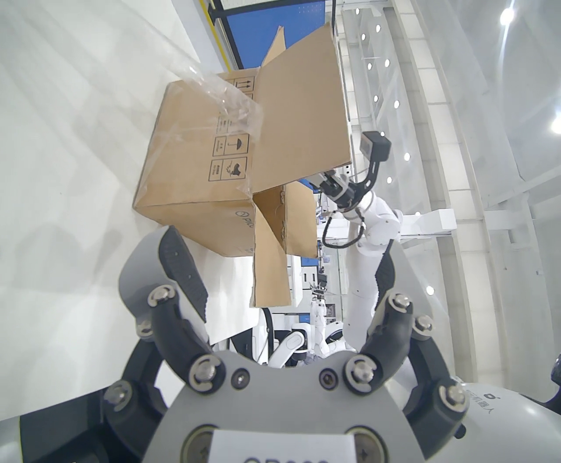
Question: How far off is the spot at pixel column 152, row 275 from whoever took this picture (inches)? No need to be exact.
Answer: Approximately 3 inches.

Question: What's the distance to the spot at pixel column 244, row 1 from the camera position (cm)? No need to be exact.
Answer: Approximately 171 centimetres.

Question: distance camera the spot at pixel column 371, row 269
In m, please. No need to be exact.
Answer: Approximately 0.50 metres.

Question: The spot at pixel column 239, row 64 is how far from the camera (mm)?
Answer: Approximately 2279 millimetres.

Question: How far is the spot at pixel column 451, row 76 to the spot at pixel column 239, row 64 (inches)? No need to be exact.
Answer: Approximately 319 inches.

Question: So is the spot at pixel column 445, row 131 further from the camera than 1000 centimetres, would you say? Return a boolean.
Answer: False

